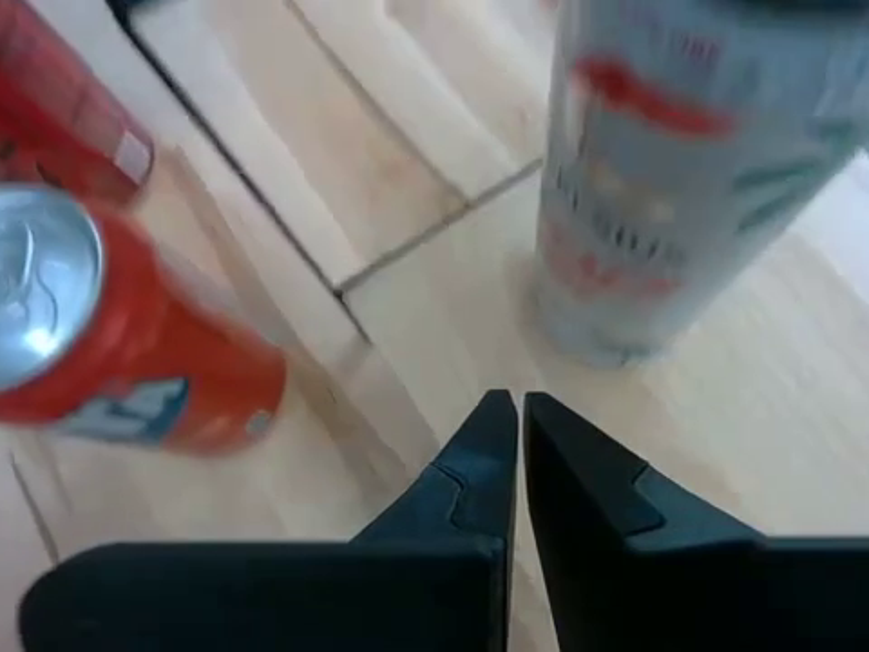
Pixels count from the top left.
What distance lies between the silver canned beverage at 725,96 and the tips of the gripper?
62 millimeters
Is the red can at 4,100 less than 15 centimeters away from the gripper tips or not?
no
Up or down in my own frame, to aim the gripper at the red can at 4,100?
up
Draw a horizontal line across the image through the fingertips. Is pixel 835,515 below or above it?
below
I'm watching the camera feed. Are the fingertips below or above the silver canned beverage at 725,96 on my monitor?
below
